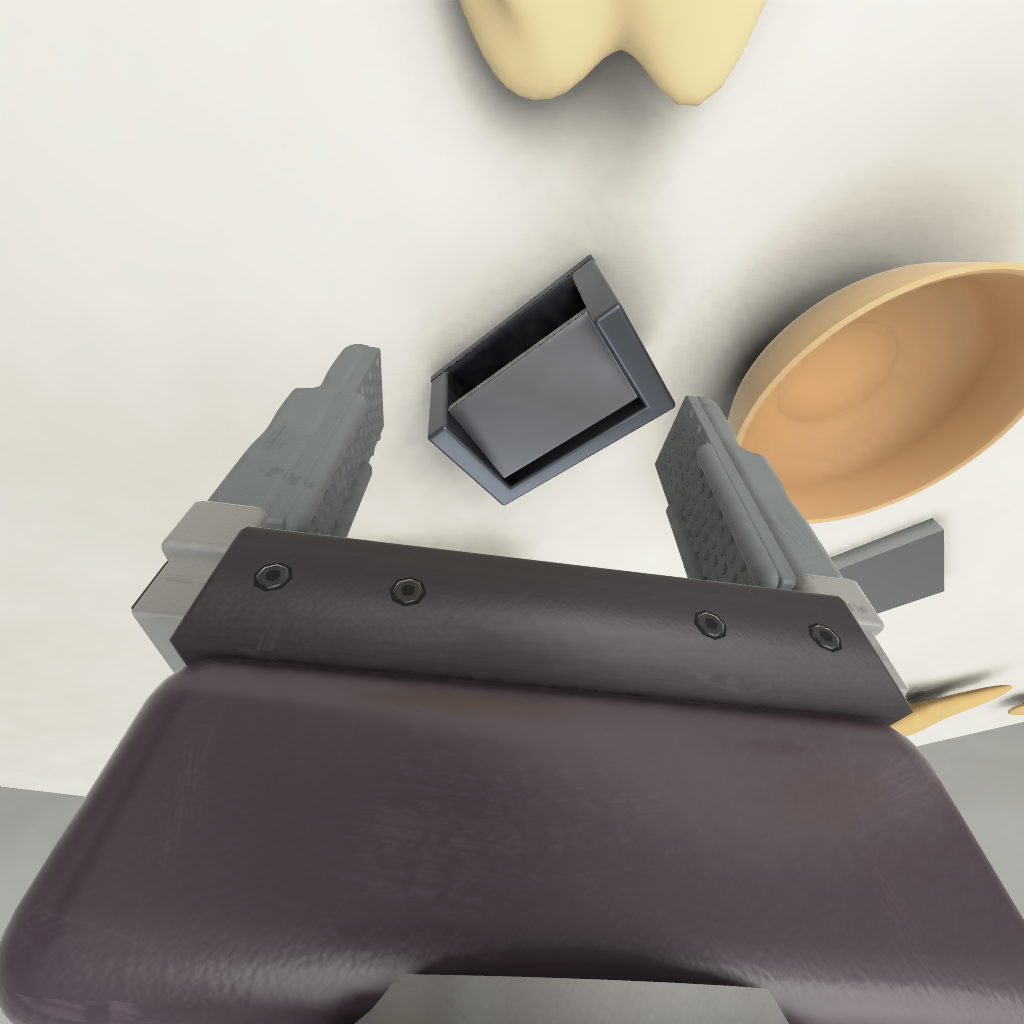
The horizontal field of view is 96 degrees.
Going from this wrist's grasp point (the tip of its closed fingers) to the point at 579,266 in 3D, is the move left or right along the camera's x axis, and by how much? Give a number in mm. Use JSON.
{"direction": "right", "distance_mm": 25}

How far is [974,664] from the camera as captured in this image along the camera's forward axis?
626mm

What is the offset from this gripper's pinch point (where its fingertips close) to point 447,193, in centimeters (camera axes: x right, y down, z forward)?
(-3.2, -9.8, 3.9)

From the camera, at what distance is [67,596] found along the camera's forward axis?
35.7 cm

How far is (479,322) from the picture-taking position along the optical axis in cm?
22.9

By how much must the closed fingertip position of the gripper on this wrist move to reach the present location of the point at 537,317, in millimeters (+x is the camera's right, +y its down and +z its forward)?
(7, -62, 75)

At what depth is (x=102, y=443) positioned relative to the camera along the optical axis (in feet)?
0.856

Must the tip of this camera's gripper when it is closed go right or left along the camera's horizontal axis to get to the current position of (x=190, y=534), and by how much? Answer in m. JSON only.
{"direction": "left", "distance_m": 0.058}

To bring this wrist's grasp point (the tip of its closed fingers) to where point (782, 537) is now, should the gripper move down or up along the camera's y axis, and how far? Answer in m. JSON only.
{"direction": "down", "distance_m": 0.039}

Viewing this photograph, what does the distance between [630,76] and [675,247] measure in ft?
0.216

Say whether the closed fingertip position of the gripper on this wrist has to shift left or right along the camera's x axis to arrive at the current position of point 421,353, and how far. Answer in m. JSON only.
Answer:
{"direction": "left", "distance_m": 0.053}

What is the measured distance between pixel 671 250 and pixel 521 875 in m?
0.241

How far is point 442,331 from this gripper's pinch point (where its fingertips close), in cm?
10.7

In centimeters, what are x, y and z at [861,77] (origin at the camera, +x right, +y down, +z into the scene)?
(13.2, -16.5, 17.3)

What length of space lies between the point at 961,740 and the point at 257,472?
3.103 metres

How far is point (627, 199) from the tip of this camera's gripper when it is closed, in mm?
119

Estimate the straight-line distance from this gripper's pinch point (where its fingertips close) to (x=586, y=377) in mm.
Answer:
64

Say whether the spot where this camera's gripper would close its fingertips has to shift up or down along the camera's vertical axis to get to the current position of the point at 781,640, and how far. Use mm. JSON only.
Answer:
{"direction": "down", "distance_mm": 52}

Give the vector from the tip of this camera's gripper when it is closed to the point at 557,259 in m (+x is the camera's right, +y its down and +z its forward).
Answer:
(0.015, -0.083, 0.061)

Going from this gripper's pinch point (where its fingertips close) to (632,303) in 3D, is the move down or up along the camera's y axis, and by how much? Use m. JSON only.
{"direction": "up", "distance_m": 0.071}
